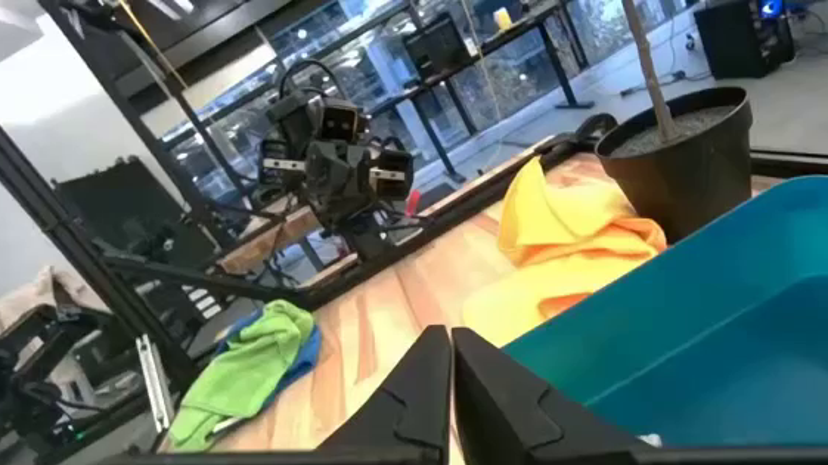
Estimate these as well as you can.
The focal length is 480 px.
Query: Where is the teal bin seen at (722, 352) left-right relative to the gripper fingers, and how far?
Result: right 18 cm
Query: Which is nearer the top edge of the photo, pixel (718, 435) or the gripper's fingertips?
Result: the gripper's fingertips
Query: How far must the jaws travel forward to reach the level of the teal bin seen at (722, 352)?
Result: 16 cm
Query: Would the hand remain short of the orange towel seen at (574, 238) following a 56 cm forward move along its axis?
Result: nope
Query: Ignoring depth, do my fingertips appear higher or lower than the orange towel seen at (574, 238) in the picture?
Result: lower
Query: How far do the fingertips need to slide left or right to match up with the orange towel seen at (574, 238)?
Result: right 13 cm
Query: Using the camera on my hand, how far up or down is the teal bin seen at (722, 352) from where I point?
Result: down 10 cm
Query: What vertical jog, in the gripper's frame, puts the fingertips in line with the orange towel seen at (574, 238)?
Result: down 8 cm
